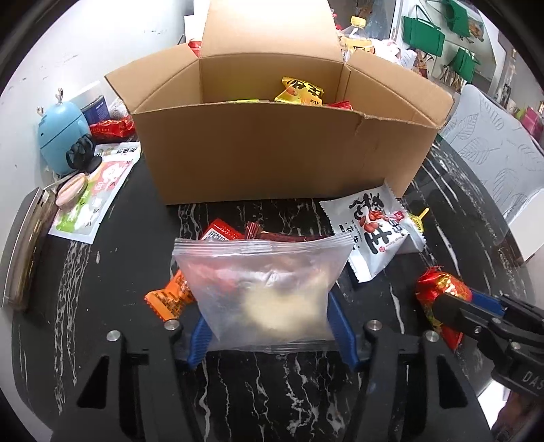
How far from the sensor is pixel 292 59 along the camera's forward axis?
0.801 feet

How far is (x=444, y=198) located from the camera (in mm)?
198

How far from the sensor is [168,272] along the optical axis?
0.132 meters

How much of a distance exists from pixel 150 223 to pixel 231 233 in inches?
2.90

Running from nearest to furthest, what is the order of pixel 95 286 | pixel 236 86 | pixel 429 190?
1. pixel 95 286
2. pixel 429 190
3. pixel 236 86

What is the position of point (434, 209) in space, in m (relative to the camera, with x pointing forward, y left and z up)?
(0.183, -0.185, 0.023)

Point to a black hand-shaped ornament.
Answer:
(82, 153)

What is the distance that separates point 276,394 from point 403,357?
73mm

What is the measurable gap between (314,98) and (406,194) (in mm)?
190

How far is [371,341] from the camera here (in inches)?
2.63

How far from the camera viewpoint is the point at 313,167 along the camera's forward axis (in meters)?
0.143

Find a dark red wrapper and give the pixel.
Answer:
(282, 236)

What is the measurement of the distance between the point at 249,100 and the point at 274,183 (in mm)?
232

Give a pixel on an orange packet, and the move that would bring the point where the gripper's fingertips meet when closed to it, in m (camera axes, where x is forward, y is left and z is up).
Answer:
(170, 298), offset (-0.018, 0.061, -0.007)

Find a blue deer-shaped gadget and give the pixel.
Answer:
(60, 136)

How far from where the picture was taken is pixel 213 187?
0.501ft

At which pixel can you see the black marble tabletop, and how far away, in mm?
(272, 391), 92 mm

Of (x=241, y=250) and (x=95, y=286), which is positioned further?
(x=95, y=286)

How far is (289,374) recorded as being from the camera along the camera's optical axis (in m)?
0.099

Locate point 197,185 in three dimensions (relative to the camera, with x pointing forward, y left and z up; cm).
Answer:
(14.9, 5.6, 3.4)

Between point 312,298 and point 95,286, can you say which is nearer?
point 312,298

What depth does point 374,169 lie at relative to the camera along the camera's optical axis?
148 mm

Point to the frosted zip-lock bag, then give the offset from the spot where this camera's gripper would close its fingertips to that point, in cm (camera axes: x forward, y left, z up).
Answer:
(269,292), offset (-4.0, 0.0, 0.7)
